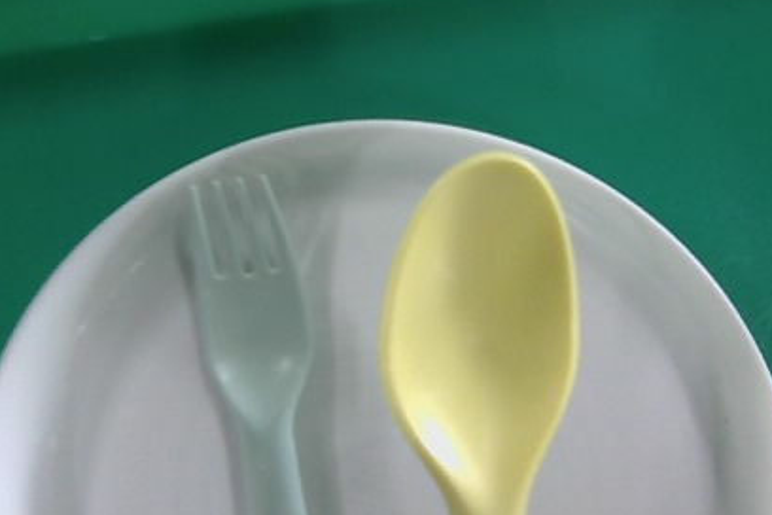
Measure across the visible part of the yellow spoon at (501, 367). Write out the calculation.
Physical size ~ 3.5 cm
Endpoints: (381, 367), (578, 367)
Size in the image = 578 - 381 = 197 px
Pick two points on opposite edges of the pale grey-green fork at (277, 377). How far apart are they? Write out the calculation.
Physical size ~ 2.2 cm
Endpoints: (217, 390), (310, 370)
Size in the image = sqrt((310 - 217)**2 + (390 - 370)**2) = 95 px
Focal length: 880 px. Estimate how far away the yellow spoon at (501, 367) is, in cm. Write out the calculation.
Depth = focal length * physical size / size in the image = 880 * 3.5 / 197 = 15.6 cm
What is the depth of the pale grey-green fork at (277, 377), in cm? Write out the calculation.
Depth = focal length * physical size / size in the image = 880 * 2.2 / 95 = 20.4 cm
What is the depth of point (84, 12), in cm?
19.7
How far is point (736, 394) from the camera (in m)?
0.200
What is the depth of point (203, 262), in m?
0.200
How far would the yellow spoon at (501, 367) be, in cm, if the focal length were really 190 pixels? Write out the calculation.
Depth = focal length * physical size / size in the image = 190 * 3.5 / 197 = 3.4 cm
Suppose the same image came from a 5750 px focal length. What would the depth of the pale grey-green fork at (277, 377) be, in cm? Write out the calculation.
Depth = focal length * physical size / size in the image = 5750 * 2.2 / 95 = 133.2 cm
